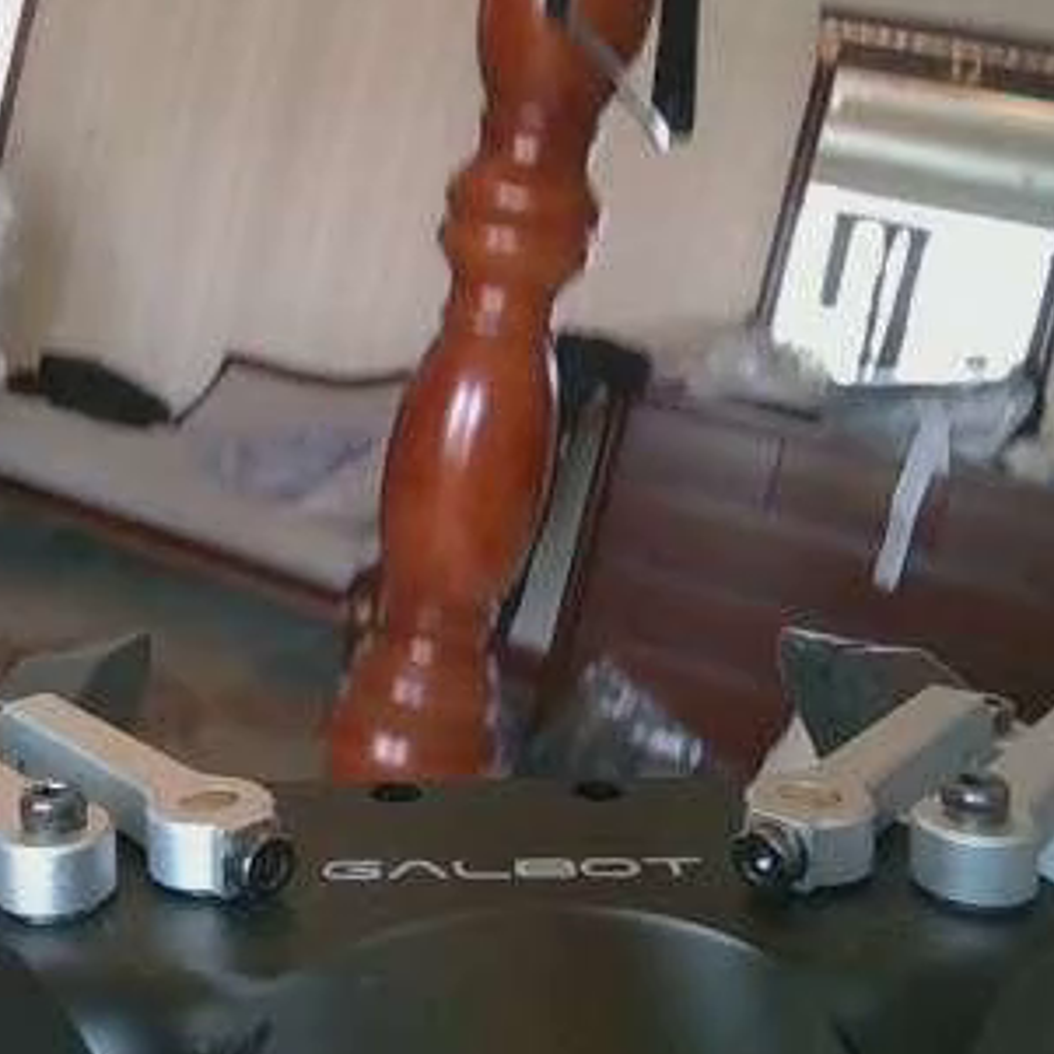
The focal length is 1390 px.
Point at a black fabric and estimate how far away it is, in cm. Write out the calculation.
Pixel: (75, 379)
Edges: (33, 368), (169, 414)
Apparent size = sqrt((169 - 33)^2 + (414 - 368)^2) = 144 px
True size ≈ 41.5 cm
Depth = focal length * true size / apparent size = 1390 * 41.5 / 144 = 400.6 cm
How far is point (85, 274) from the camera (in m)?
4.22
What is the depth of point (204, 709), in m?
2.93
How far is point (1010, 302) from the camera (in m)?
3.33
